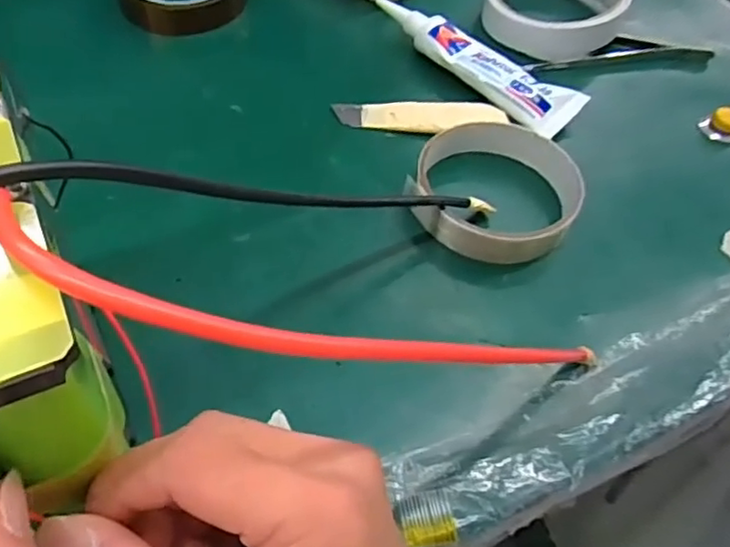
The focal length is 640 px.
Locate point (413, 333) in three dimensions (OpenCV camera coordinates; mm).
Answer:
(21, 30, 323)

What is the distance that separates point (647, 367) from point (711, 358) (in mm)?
39

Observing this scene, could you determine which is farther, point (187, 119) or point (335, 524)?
point (187, 119)

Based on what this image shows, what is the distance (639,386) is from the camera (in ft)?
0.937

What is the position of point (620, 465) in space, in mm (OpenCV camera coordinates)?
(101, 78, 281)

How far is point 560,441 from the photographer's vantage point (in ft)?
0.907

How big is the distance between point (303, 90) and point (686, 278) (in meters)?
0.233

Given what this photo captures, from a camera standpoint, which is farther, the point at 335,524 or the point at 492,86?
the point at 492,86

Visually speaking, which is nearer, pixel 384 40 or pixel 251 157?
pixel 251 157

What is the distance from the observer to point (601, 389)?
28.0 centimetres

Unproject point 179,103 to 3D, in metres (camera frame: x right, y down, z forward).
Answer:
(-0.118, -0.107, 0.382)

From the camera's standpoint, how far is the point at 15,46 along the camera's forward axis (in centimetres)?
41.6

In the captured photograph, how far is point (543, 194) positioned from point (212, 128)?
0.632ft

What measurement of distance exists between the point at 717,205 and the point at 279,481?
311mm

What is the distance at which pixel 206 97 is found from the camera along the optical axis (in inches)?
15.23

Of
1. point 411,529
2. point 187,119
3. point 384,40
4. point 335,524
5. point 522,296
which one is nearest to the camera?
point 335,524

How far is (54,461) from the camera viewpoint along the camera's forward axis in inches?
6.41

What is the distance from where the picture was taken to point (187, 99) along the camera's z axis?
0.384 m

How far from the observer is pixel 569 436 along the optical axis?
0.277 m

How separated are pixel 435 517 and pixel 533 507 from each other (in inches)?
1.65

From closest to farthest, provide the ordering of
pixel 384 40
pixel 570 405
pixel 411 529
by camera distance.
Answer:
pixel 411 529 < pixel 570 405 < pixel 384 40

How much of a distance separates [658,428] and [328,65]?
279 millimetres

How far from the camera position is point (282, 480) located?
0.162 m
